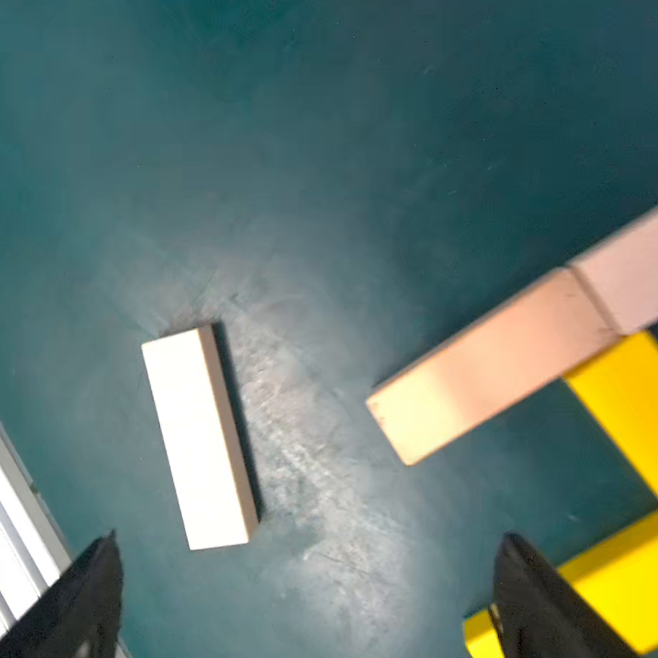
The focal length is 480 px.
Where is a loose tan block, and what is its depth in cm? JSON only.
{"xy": [201, 435], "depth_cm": 21.8}
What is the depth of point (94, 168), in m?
0.235
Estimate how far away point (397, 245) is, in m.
0.201
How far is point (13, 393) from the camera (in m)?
0.257
